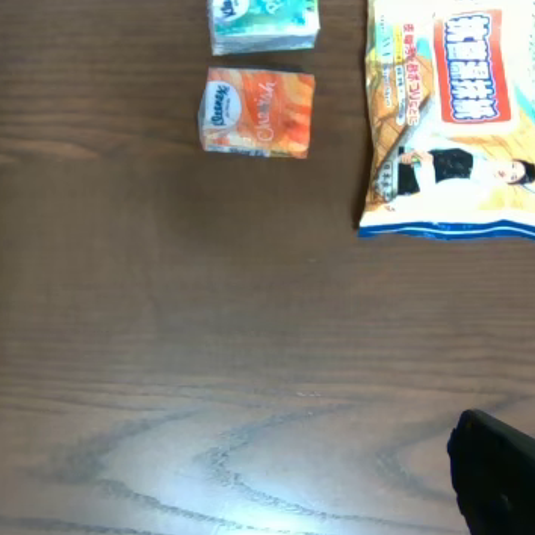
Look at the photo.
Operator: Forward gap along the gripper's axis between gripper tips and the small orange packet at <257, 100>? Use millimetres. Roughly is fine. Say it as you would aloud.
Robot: two hundred seventy-three millimetres
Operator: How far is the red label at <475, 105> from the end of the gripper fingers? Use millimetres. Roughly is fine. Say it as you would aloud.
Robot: three hundred six millimetres
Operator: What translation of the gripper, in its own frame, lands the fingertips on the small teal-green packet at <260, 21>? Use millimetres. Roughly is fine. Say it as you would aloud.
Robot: thirty-five millimetres to the right, seventy-five millimetres up, three hundred one millimetres forward
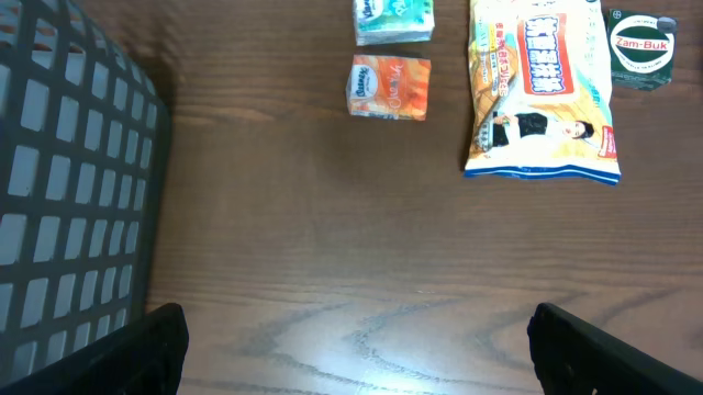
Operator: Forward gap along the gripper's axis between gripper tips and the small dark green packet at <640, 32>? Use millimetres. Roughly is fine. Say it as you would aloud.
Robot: two hundred eighty-six millimetres
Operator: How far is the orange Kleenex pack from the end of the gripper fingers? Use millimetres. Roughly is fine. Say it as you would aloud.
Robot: two hundred seventy-three millimetres
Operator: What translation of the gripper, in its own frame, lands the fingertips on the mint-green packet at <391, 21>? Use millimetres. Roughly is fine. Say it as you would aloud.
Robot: thirty-four millimetres to the right, seventy-four millimetres up, two hundred ninety-seven millimetres forward
